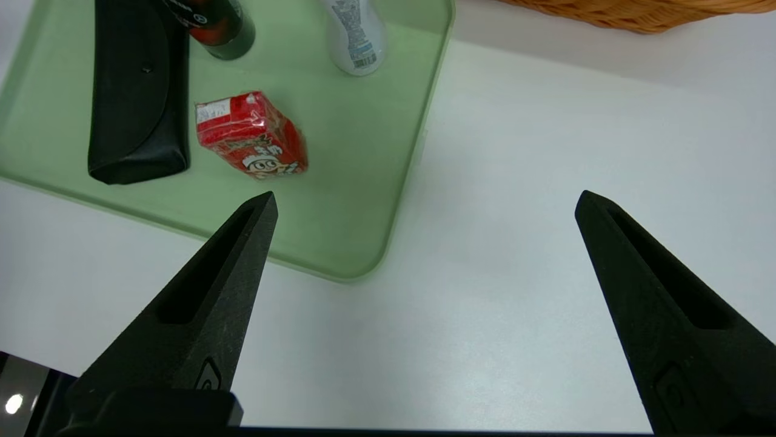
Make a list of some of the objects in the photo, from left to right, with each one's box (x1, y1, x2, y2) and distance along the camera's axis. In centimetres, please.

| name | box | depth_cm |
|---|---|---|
| green tray | [0, 0, 455, 280] | 33.0 |
| red snack box | [196, 92, 308, 179] | 25.1 |
| white bottle | [320, 0, 386, 76] | 29.2 |

